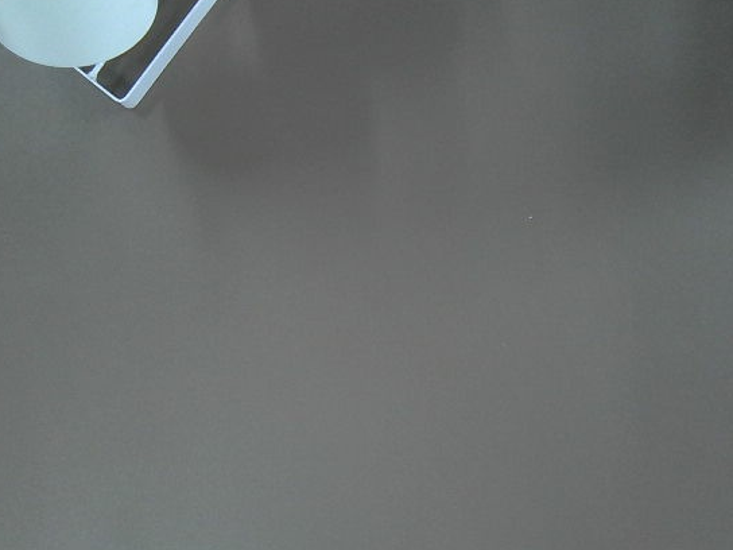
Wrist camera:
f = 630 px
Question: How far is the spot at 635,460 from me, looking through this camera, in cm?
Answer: 35.1 centimetres

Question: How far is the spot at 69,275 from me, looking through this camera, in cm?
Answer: 36.8 centimetres

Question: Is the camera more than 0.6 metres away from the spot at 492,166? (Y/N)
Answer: N

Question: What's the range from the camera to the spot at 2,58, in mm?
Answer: 373 millimetres

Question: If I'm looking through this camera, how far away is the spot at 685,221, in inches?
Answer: 13.9 inches

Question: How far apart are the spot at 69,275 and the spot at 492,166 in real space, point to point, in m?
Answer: 0.255 metres

